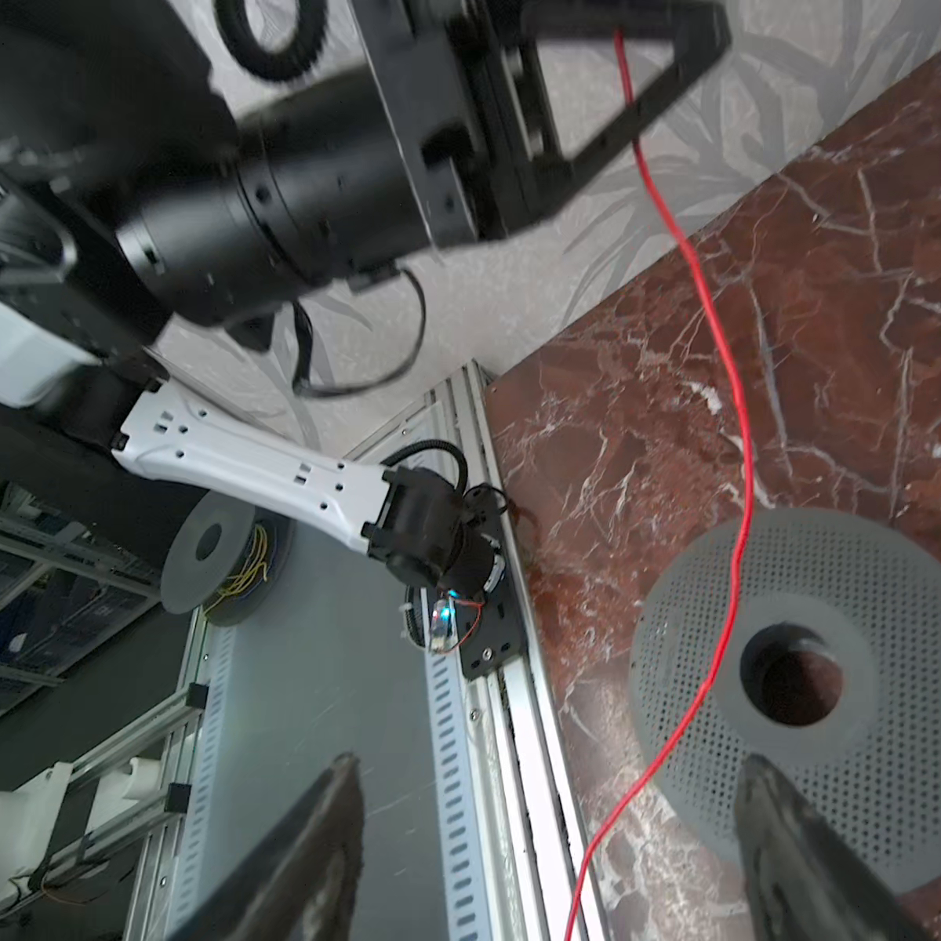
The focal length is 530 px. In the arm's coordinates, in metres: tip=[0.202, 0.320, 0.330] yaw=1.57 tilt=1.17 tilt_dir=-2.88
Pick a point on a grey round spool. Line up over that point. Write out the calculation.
Grey round spool: pixel (899, 766)
Where the gripper would land: (815, 851)
Error right in the image: about 0.057 m
Error up in the image: about 0.029 m
Image right, in the arm's axes = (cos(yaw), sin(yaw)) = (cos(1.57), sin(1.57)) = (0.001, 1.000)
Image up, in the arm's axes = (-sin(yaw), cos(yaw)) = (-1.000, 0.001)
Move = error right * image right + error up * image up = 0.057 * (0.001, 1.000) + 0.029 * (-1.000, 0.001) = (-0.029, 0.057) m
New position = tip + move = (0.202, 0.320) + (-0.029, 0.057) = (0.173, 0.377) m
Length of the move = sqrt((-0.029)^2 + 0.057^2) = 0.064 m
Already lined up (within 0.02 m)? 0.064 >= 0.02, so no
